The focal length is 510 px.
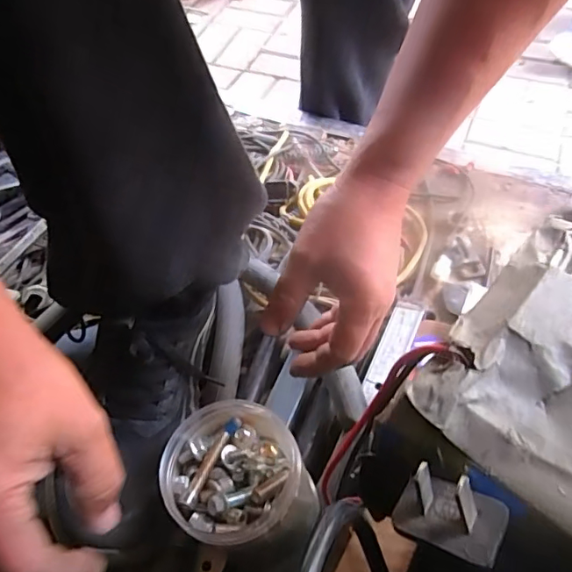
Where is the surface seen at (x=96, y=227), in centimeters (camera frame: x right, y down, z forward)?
(-9.6, -2.9, 25.8)

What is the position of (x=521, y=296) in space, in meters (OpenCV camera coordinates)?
(0.080, 0.004, 0.173)

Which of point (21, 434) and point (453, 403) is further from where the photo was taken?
point (21, 434)

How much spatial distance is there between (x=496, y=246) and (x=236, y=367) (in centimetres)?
32.9

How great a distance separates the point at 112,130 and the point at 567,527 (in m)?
0.227

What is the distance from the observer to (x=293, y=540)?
336mm

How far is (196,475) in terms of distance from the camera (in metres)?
0.308

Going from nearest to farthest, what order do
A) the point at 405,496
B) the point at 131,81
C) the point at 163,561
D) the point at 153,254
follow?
the point at 405,496 → the point at 131,81 → the point at 153,254 → the point at 163,561

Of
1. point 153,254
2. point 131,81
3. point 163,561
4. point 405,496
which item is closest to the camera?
point 405,496

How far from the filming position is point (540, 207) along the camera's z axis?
23.20 inches

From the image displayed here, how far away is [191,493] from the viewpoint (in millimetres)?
298

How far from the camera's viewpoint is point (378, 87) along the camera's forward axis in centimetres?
73.0

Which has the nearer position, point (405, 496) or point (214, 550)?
point (405, 496)

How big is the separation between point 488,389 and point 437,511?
0.129ft

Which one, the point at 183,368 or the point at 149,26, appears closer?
the point at 149,26

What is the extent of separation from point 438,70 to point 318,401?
0.254 metres

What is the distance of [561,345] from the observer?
16.0 centimetres

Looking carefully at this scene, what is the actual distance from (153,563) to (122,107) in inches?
10.81

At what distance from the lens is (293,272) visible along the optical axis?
312 mm

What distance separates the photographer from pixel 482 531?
13.1 cm

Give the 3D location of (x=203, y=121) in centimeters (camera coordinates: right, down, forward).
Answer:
(-4.2, -8.3, 26.2)

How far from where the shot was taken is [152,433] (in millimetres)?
340

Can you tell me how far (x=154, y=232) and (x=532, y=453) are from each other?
0.213 m
